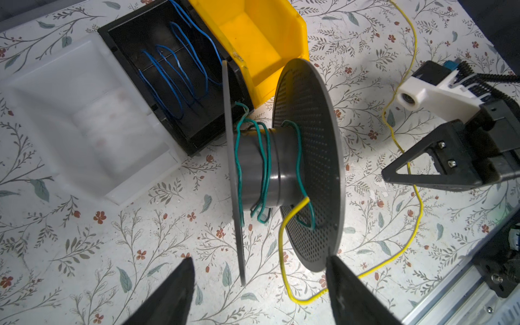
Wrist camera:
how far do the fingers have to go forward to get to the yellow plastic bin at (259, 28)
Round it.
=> About 0.35 m
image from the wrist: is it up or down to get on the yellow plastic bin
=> Up
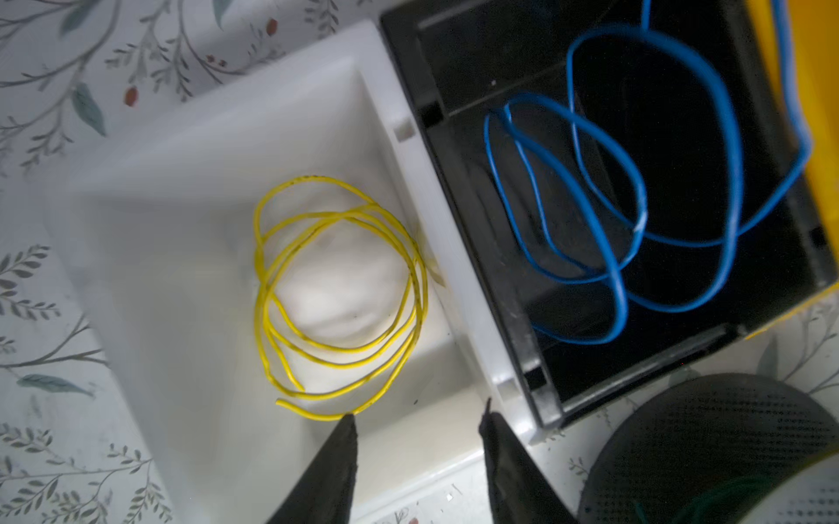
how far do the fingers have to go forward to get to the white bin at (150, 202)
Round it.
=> About 0.05 m
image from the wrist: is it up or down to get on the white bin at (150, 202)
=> Up
